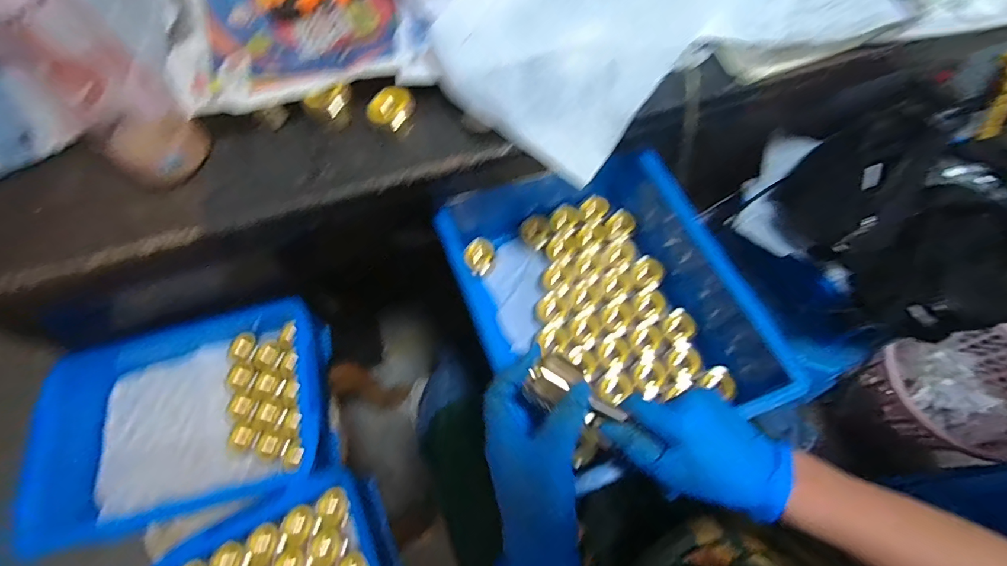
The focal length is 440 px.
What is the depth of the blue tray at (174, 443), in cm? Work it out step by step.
Endpoints: (22, 466), (323, 386)
True size ≈ 42.7 cm
Size in the image = √((323 - 22)² + (466 - 386)²) = 311 px
Distance from the camera = focal length · true size / size in the image = 440 · 42.7 / 311 = 60.4 cm
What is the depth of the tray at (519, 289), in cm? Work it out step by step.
Endpoints: (434, 218), (809, 388)
True size ≈ 46.8 cm
Size in the image = √((809 - 434)² + (388 - 218)²) = 412 px
Distance from the camera = focal length · true size / size in the image = 440 · 46.8 / 412 = 50.0 cm
